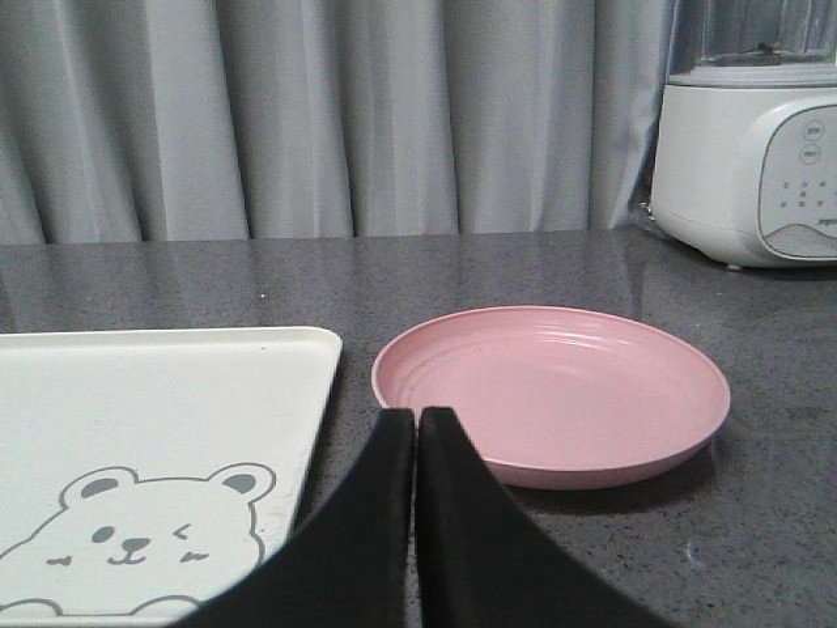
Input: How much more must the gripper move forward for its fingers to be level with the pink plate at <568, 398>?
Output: approximately 9.4 in
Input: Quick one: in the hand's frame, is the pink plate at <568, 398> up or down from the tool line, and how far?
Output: 5.0 in down
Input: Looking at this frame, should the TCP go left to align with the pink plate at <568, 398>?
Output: no
